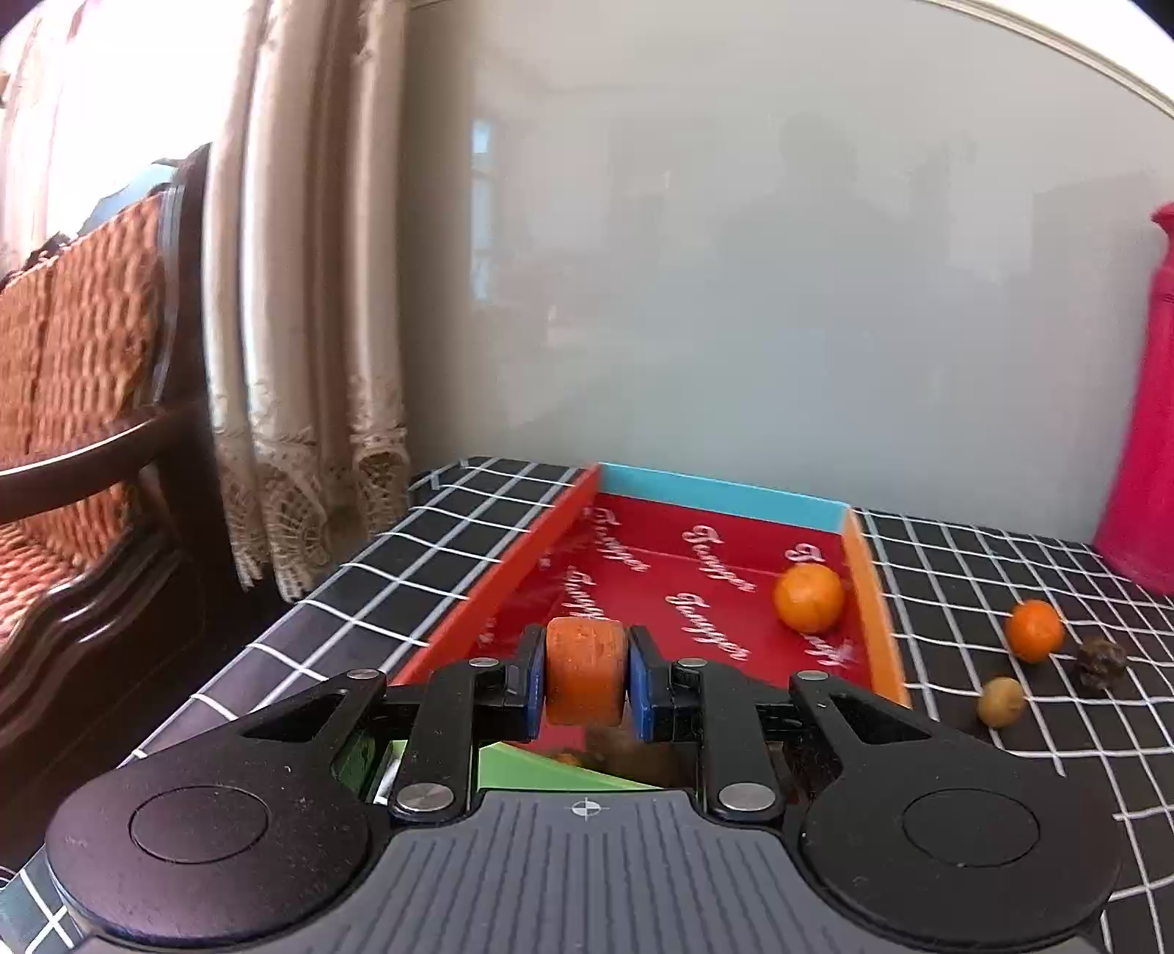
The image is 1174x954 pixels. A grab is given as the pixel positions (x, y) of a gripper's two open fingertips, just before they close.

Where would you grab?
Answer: [[951, 683], [1040, 739]]

